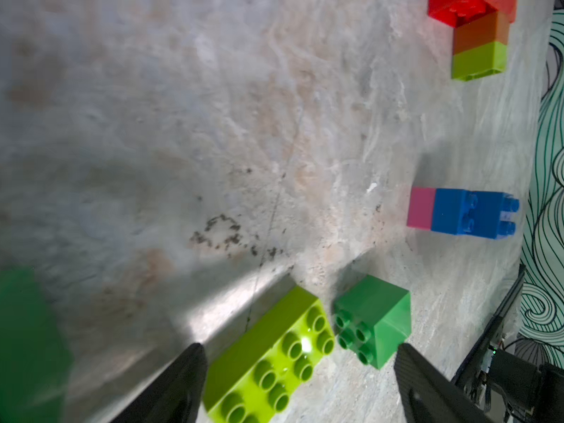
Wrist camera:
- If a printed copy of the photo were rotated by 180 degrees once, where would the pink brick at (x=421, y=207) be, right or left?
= left
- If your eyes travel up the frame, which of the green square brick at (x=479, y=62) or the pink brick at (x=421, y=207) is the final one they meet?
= the green square brick
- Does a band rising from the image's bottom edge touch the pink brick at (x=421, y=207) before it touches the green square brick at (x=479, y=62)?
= yes
